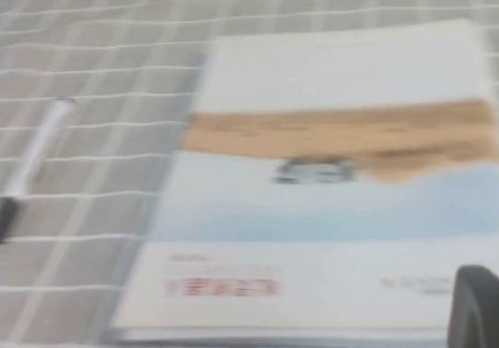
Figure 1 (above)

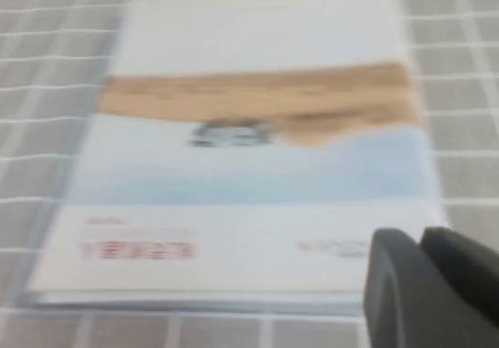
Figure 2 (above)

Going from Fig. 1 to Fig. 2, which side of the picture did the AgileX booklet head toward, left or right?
left
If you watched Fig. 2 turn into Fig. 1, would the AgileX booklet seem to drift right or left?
right
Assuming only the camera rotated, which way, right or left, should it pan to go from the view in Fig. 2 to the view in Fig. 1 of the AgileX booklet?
left
